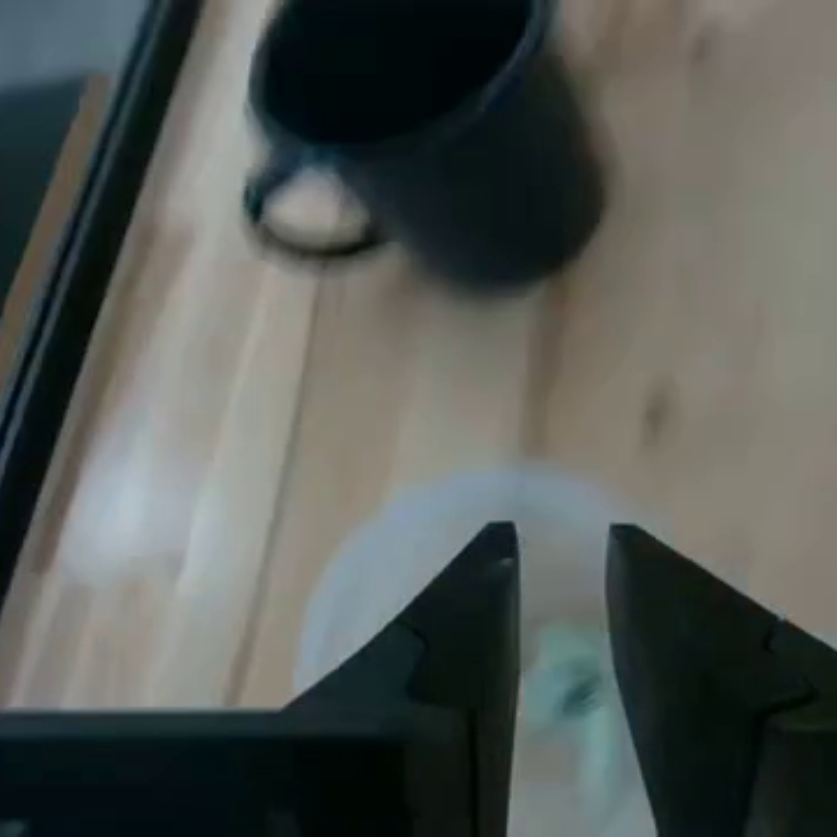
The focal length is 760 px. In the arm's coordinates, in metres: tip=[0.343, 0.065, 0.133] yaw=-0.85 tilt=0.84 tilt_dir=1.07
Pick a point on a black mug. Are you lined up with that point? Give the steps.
Black mug: pixel (412, 96)
Spot straight below the gripper: (688, 663)
Error right in the image: about -0.069 m
Error up in the image: about 0.191 m
Image right, in the arm's axes = (cos(yaw), sin(yaw)) = (cos(-0.85), sin(-0.85)) = (0.660, -0.751)
Image up, in the arm's axes = (-sin(yaw), cos(yaw)) = (0.751, 0.660)
Move = error right * image right + error up * image up = -0.069 * (0.660, -0.751) + 0.191 * (0.751, 0.660) = (0.098, 0.178) m
Goal = tip + move = (0.343, 0.065) + (0.098, 0.178) = (0.441, 0.243) m
Distance to move = sqrt(0.098^2 + 0.178^2) = 0.203 m
Lined up (within 0.02 m)? 0.203 >= 0.02, so no
